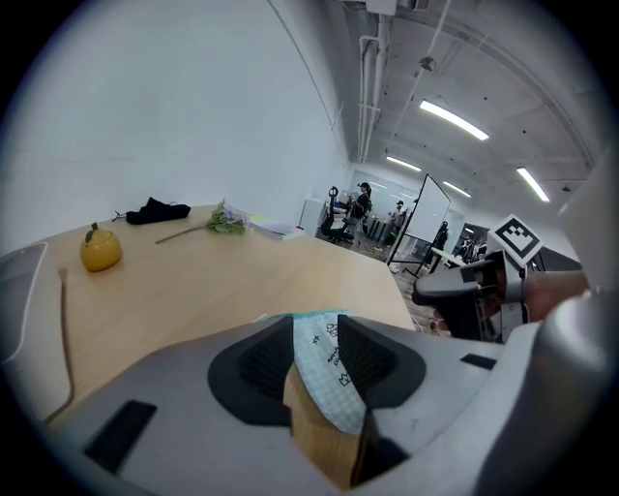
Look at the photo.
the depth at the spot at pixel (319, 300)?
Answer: The spot at pixel (319, 300) appears at a camera distance of 29.9 cm.
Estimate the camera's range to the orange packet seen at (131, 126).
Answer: I don't see an orange packet.
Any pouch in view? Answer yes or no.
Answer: yes
